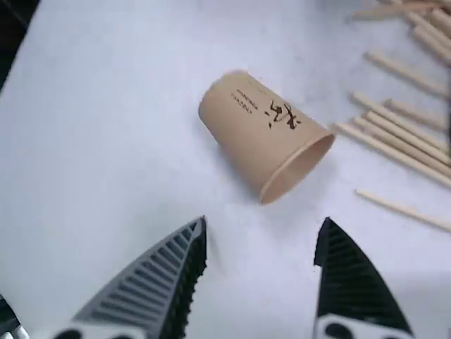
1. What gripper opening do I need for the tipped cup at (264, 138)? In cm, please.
6.1 centimetres.
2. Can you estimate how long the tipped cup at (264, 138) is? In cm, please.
10.4 centimetres.
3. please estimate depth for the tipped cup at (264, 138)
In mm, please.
210 millimetres.
